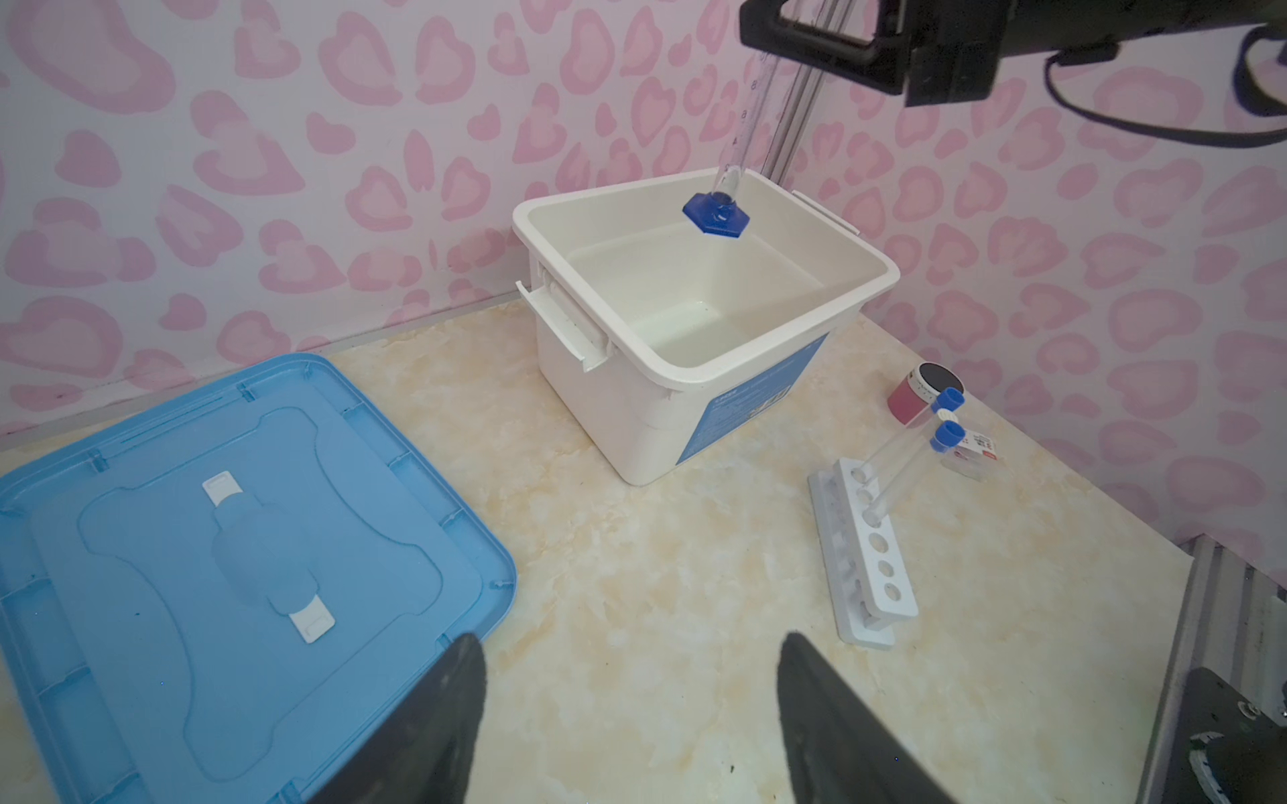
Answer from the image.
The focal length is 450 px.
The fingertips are 0.269 metres off the tabletop.
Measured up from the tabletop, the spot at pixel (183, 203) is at 0.142 metres.
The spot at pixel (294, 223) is 0.113 metres above the tabletop.
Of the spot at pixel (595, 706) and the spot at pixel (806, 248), the spot at pixel (595, 706) is lower.
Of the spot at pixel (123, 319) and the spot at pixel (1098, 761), the spot at pixel (1098, 761) is lower.
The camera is 0.371 metres above the tabletop.
